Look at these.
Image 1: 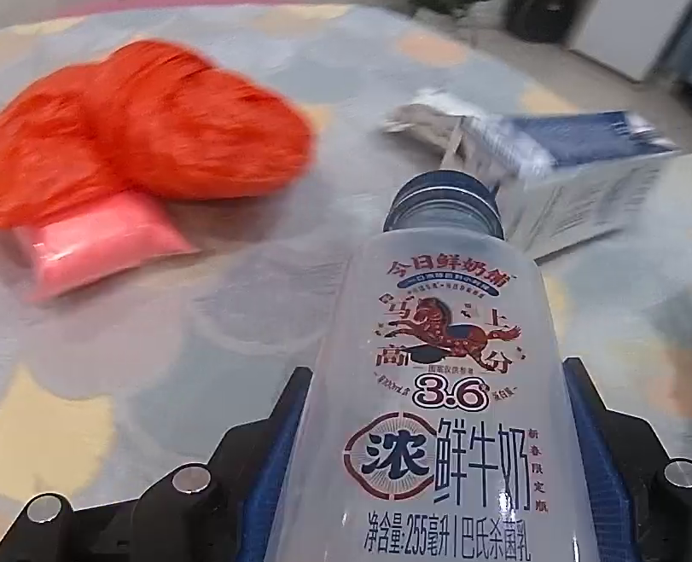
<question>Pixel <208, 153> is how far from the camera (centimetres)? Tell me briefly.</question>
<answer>Somewhere near 17.1 centimetres.</answer>
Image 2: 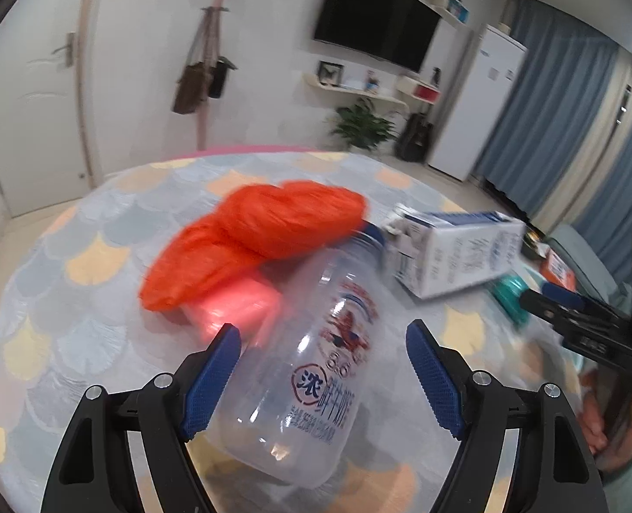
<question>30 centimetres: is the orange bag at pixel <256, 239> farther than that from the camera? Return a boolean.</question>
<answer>False</answer>
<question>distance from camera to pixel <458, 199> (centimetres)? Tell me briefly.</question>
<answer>Close to 215.0 centimetres.</answer>
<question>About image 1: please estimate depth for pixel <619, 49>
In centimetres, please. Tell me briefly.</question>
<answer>Roughly 225.2 centimetres.</answer>
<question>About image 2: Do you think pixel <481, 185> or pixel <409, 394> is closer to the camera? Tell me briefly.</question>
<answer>Going with pixel <409, 394>.</answer>
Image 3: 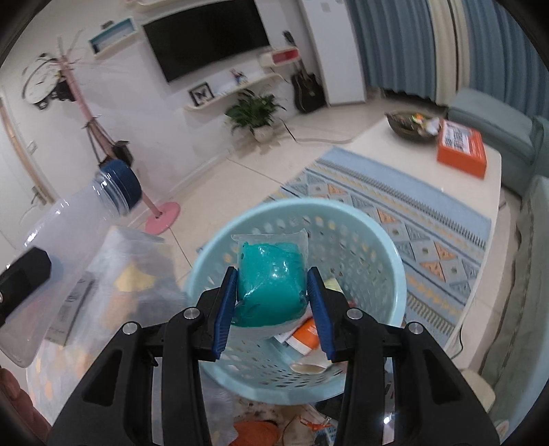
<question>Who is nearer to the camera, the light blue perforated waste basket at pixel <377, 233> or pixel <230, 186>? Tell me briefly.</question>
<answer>The light blue perforated waste basket at pixel <377, 233>, by the look of it.</answer>
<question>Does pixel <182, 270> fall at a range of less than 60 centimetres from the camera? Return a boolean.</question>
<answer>False</answer>
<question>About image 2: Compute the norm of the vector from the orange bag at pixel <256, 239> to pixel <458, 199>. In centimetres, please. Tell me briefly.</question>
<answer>It comes to 246.6 centimetres.</answer>
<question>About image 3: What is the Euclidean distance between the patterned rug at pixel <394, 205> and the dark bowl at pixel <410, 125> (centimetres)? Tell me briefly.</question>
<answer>~45.9 centimetres</answer>
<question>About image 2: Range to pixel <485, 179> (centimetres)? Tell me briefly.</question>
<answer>It's roughly 246.4 centimetres from the lens.</answer>
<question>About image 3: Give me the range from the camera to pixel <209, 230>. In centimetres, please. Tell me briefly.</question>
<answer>Its depth is about 132.7 centimetres.</answer>
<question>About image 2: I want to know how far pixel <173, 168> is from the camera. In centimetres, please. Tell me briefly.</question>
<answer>It's roughly 23.8 centimetres from the lens.</answer>
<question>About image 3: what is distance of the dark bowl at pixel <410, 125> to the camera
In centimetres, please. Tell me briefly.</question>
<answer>The dark bowl at pixel <410, 125> sits about 70.2 centimetres away.</answer>
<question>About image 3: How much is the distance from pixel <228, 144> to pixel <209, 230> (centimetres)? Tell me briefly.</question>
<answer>Around 97.7 centimetres, point to point.</answer>
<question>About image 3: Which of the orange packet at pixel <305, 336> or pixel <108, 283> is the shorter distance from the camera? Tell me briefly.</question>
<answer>The nearer one is pixel <108, 283>.</answer>
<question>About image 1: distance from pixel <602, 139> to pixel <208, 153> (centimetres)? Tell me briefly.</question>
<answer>Roughly 16.8 centimetres.</answer>
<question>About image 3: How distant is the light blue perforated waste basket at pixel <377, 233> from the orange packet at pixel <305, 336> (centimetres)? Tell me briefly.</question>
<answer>I get 23.0 centimetres.</answer>
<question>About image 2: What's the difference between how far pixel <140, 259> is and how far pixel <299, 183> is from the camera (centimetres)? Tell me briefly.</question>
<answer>2.3 centimetres more distance.</answer>
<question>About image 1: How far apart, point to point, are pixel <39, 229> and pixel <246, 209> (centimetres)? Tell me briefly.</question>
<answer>Roughly 8.9 centimetres in a straight line.</answer>
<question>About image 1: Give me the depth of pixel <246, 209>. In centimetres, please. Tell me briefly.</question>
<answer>Estimated at 22.0 centimetres.</answer>
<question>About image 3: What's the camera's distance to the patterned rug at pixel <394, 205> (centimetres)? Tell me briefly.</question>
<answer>Approximately 55.5 centimetres.</answer>
